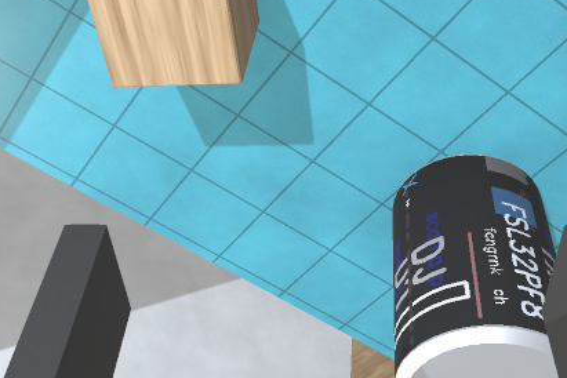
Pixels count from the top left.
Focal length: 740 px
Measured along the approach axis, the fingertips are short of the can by 10 centimeters.
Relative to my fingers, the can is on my right.
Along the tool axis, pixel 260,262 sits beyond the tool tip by 20 centimeters.
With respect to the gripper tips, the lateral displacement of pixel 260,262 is 4 centimeters left.
